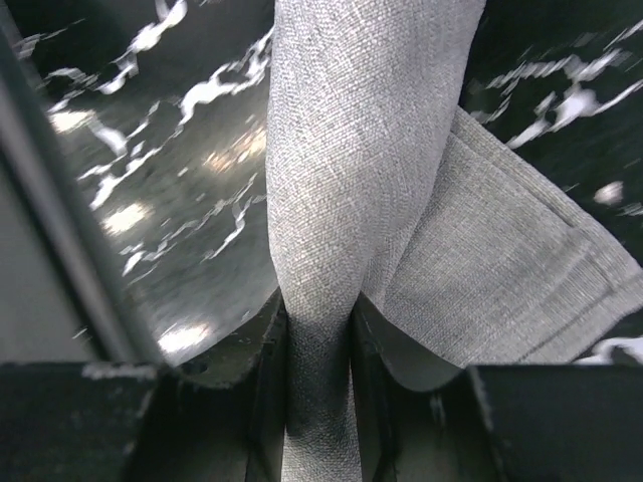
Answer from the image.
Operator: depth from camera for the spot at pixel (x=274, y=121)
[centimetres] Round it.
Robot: 12 cm
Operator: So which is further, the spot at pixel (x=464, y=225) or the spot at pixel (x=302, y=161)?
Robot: The spot at pixel (x=464, y=225)
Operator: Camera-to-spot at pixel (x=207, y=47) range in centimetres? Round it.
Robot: 16 cm
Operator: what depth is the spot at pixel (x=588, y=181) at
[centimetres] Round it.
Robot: 13 cm
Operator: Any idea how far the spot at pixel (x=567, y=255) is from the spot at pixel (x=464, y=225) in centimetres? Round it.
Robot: 4 cm
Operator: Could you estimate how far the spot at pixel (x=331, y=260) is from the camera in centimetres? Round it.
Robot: 12 cm
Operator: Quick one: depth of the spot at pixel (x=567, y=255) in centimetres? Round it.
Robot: 14 cm
